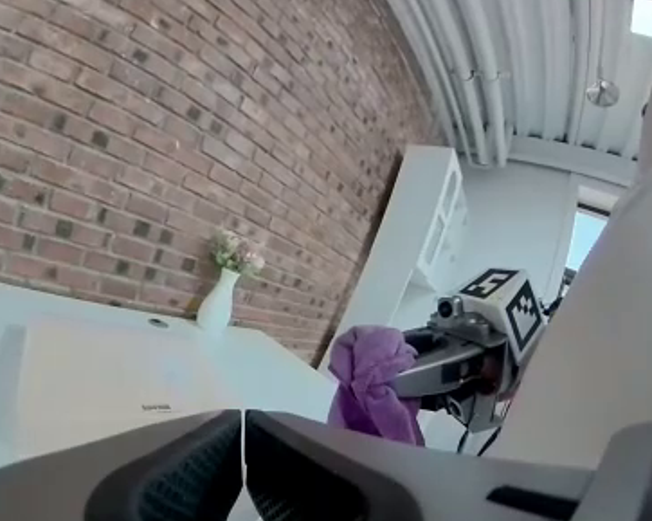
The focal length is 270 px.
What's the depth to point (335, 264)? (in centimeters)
Approximately 146.9 cm.
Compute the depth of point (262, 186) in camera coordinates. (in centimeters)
Looks like 93.9 cm.
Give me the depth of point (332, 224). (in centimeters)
Roughly 134.0 cm.
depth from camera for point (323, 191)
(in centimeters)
Its depth is about 122.1 cm.
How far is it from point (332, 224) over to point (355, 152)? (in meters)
Just about 0.376 m.
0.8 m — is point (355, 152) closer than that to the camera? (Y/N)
N
